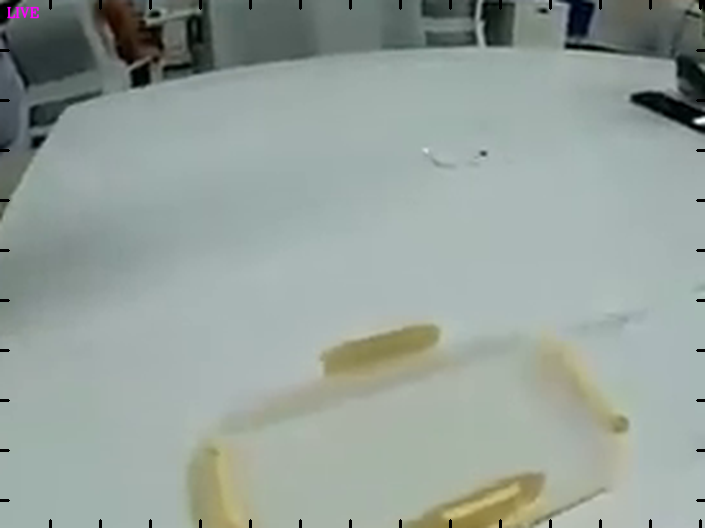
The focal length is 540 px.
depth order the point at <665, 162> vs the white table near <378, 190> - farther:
the point at <665, 162>
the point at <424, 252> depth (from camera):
37.7 cm
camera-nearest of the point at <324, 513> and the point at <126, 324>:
the point at <324, 513>
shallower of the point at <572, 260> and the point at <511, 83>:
the point at <572, 260>
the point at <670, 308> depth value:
31.5 cm
